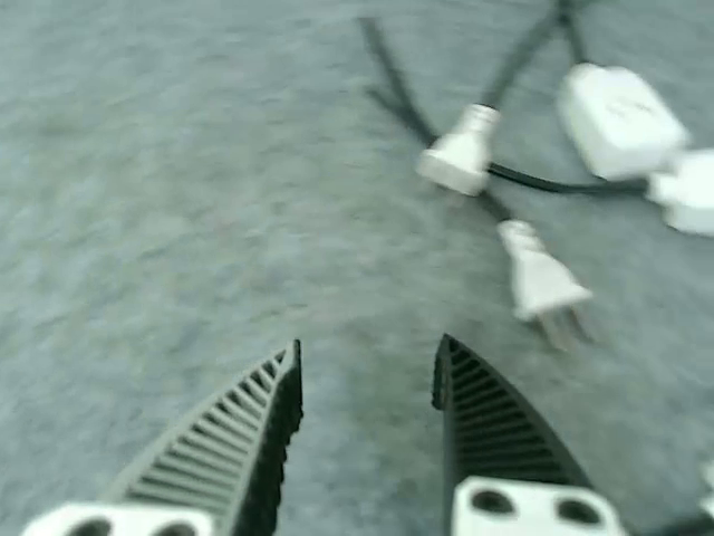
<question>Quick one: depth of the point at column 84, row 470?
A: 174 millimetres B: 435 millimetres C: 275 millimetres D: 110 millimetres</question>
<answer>A</answer>
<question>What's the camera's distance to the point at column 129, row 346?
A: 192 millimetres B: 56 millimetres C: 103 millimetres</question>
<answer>A</answer>
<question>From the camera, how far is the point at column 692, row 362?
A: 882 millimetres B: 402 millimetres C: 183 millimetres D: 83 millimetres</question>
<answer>C</answer>
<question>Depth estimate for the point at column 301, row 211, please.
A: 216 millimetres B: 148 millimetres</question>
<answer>A</answer>
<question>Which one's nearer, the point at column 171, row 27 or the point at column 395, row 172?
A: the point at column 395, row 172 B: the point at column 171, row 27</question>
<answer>A</answer>
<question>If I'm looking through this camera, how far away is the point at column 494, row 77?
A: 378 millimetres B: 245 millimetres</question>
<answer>B</answer>
